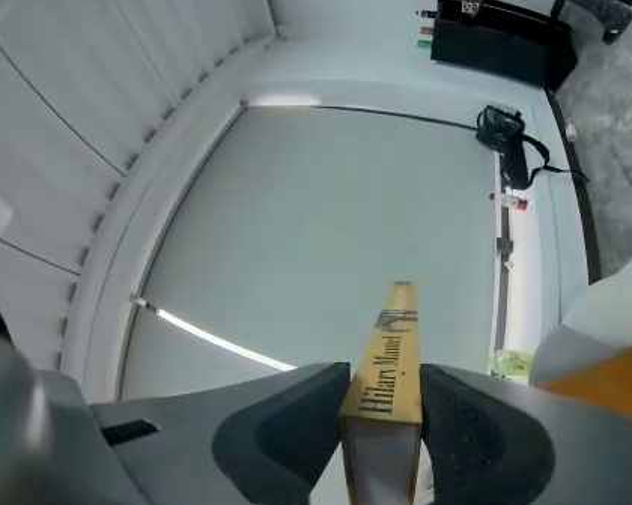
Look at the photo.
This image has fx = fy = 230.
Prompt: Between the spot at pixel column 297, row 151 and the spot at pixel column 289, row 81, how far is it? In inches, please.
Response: 25.2

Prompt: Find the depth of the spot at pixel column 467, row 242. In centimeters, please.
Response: 99.0

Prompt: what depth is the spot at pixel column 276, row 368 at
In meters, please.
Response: 1.065

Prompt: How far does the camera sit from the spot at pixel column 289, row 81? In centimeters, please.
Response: 158.8

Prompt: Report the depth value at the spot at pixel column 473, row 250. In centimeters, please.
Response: 96.7

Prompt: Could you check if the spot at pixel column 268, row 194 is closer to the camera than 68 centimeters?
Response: no

